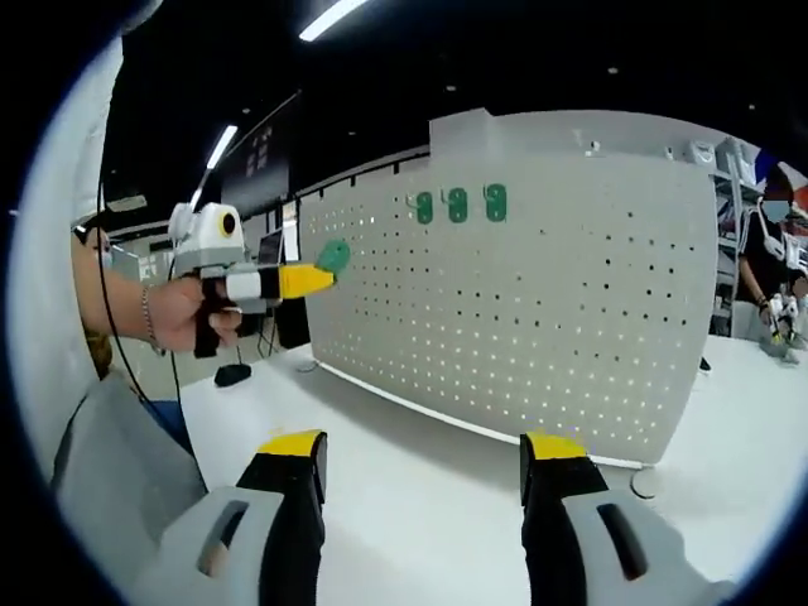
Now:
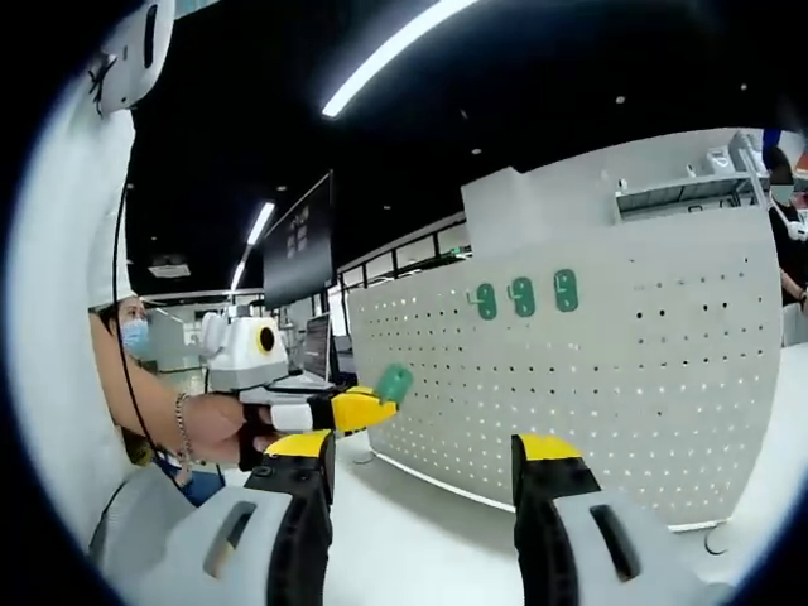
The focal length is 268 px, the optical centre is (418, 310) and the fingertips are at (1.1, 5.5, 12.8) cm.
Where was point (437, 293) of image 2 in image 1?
[380, 199]
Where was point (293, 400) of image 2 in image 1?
[246, 270]
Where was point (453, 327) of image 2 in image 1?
[393, 231]
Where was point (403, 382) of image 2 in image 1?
[341, 255]
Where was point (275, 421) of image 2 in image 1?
[230, 290]
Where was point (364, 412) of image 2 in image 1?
[305, 279]
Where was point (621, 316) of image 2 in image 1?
[551, 234]
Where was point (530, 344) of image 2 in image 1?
[462, 250]
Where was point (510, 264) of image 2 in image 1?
[448, 175]
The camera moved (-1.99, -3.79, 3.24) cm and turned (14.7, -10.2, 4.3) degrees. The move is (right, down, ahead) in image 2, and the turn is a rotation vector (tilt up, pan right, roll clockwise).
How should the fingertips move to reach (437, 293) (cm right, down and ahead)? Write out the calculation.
In image 1: (380, 199)
Lens distortion: too large to triangulate
Estimated depth ~ 38.3 cm
Right of the camera = (x - centre x) * depth / focal length = (437 - 418) * 38.3 / 268 = 2.7 cm
Down from the camera = (y - centre y) * depth / focal length = (293 - 310) * 38.3 / 268 = -2.4 cm
From the fingertips = (right, down, depth) - fingertips = (2.7, -2.4, 38.3) - (1.1, 5.5, 12.8) = (1.6, -7.9, 25.5) cm
Between the fingers? no
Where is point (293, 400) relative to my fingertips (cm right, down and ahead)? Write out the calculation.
In image 1: (246, 270)
Lens distortion: too large to triangulate
Estimated depth ~ 18.2 cm
Right of the camera ~ -9.7 cm
Down from the camera ~ 7.0 cm
From the fingertips = (right, down, depth) - fingertips = (-9.7, 7.0, 18.2) - (1.1, 5.5, 12.8) = (-10.8, 1.5, 5.4) cm
Between the fingers? no
